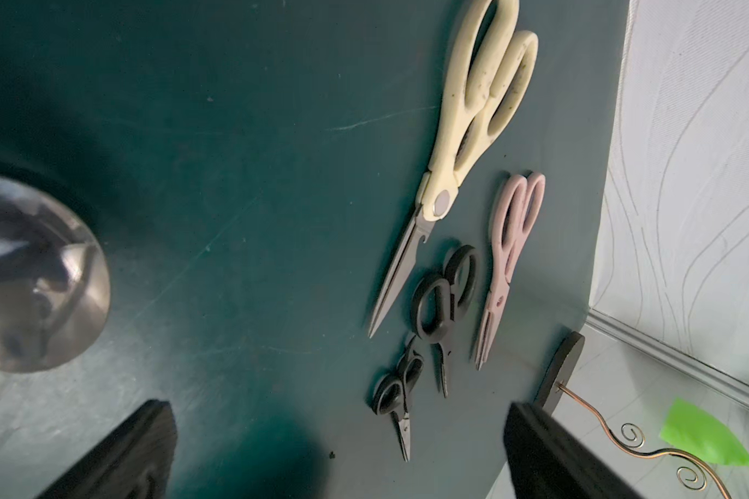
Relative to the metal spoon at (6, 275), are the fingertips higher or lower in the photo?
lower
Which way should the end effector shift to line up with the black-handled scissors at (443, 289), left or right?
right
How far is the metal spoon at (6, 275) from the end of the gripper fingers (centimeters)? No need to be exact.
9
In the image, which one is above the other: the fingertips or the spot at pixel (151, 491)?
the fingertips
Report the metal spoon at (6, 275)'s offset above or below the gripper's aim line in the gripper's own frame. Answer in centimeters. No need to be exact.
up 4
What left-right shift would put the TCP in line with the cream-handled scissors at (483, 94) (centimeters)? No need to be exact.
right 8
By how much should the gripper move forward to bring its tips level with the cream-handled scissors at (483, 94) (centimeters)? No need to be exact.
14
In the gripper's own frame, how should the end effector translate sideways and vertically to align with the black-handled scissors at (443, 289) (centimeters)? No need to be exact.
right 7, down 7
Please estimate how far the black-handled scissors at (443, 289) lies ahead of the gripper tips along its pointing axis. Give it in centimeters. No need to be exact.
15
